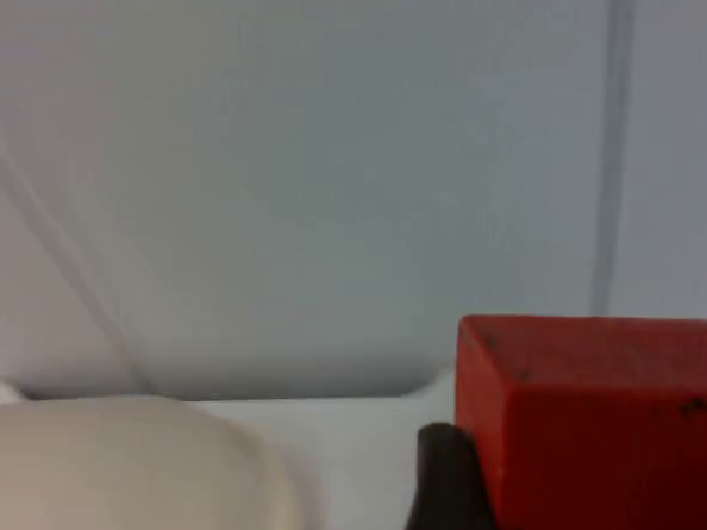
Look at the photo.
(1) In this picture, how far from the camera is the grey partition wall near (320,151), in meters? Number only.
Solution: 0.454
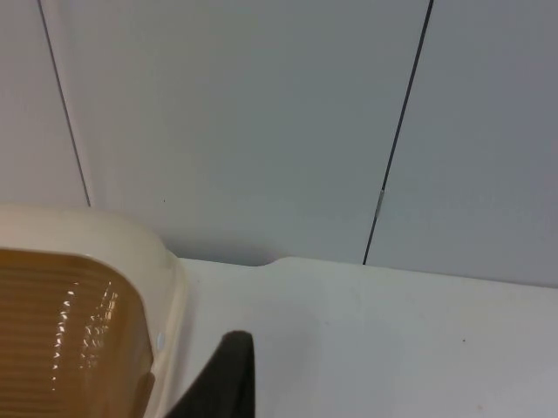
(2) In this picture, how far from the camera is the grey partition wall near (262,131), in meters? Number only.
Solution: 0.627
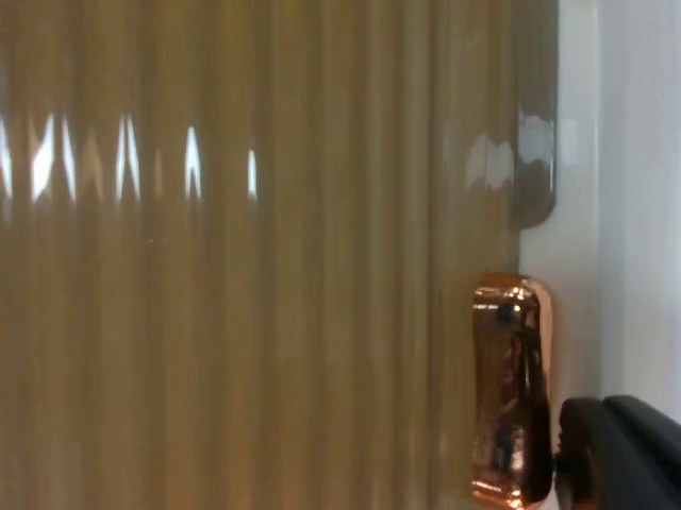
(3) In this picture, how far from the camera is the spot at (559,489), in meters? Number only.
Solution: 0.119
